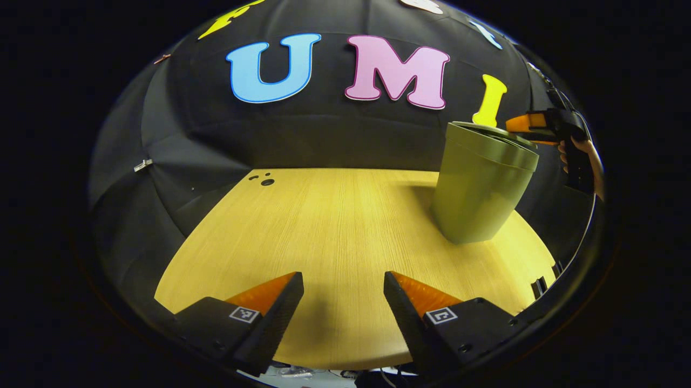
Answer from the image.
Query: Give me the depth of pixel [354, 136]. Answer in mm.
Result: The depth is 583 mm.
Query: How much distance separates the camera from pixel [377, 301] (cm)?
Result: I'd say 25.2 cm.
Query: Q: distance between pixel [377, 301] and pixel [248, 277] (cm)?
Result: About 25.3 cm, straight-line.
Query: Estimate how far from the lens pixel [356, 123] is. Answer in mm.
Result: About 544 mm.
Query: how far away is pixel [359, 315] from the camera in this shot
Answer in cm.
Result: The camera is 22.8 cm from pixel [359, 315].
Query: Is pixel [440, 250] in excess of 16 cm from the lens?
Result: Yes.
